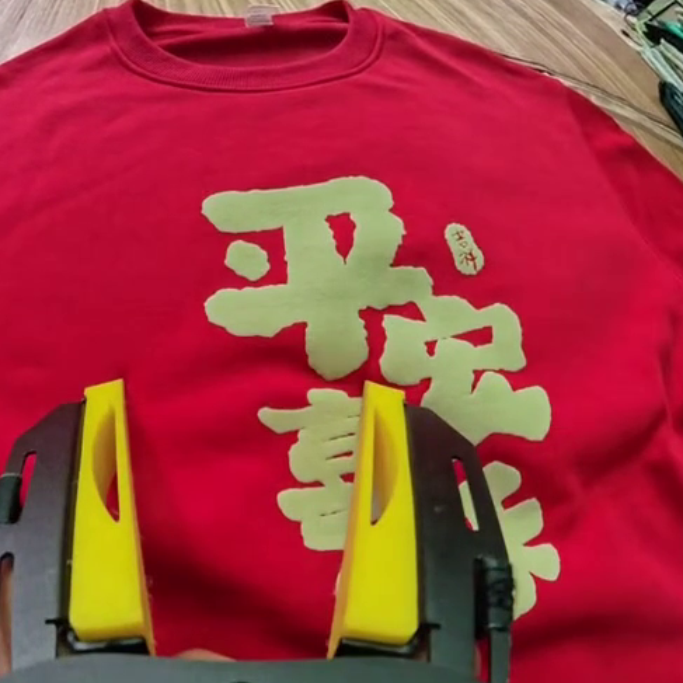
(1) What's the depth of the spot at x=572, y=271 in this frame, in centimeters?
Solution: 21.1
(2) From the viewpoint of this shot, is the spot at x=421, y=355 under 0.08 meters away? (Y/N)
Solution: N
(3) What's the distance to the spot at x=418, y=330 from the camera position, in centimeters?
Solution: 17.3
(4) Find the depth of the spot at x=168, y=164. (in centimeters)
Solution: 17.8
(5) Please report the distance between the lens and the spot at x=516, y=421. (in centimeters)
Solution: 16.8
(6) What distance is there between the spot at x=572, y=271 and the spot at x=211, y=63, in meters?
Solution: 0.252
